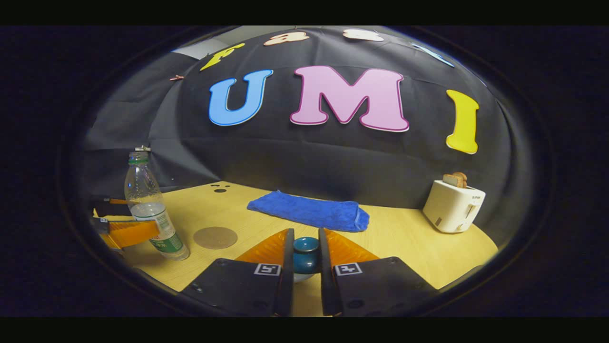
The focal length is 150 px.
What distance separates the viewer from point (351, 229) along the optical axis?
0.306 metres

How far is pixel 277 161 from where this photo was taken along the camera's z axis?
50.7 centimetres

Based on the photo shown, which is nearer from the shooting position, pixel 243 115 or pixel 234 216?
pixel 234 216

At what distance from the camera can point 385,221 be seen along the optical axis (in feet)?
1.138

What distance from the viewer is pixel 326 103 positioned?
0.374 metres

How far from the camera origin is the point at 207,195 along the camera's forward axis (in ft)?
1.471

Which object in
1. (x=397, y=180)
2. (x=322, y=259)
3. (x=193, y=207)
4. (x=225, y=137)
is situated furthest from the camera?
(x=225, y=137)

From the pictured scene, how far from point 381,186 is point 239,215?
0.449 meters

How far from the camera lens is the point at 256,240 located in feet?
0.821

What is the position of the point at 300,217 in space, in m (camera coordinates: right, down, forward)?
(-0.011, 0.099, 0.360)

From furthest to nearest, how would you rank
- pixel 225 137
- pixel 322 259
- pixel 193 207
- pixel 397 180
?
pixel 225 137 → pixel 397 180 → pixel 193 207 → pixel 322 259

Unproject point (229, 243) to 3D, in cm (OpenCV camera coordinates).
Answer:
(-14.4, 13.1, 22.1)

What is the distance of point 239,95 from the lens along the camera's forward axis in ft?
1.366

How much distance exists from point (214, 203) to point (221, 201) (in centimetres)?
3.0

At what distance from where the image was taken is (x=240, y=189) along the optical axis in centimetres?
55.4

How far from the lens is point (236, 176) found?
602 mm

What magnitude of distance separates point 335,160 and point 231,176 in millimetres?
472

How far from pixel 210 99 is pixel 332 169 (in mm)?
685

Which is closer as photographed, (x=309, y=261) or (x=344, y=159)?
(x=309, y=261)

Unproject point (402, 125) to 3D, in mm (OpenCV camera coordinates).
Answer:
(308, -207, 330)

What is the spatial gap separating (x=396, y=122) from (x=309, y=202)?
0.408 meters

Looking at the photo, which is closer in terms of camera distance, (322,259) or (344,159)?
(322,259)

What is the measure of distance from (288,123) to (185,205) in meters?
0.461
